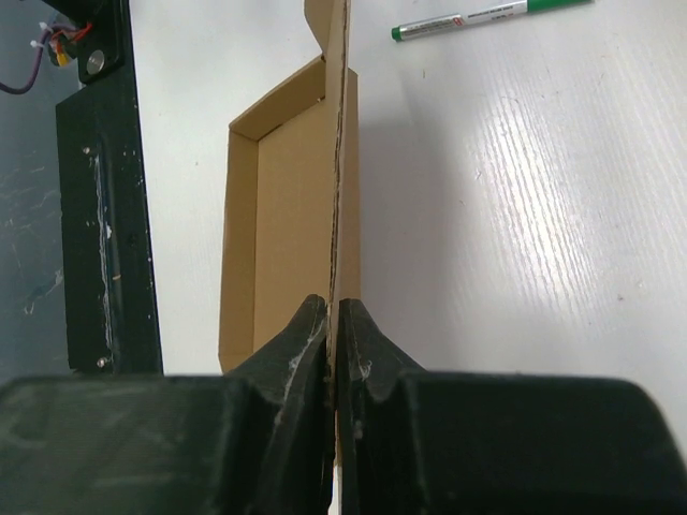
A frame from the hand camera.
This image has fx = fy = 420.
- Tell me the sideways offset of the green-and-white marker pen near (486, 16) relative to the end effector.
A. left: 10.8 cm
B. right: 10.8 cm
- B.
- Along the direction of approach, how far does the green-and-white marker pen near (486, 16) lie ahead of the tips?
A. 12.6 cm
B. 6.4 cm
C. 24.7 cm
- C.
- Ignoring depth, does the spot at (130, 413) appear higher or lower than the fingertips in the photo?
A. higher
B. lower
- B.
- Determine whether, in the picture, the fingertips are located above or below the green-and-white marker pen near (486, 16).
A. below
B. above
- A.
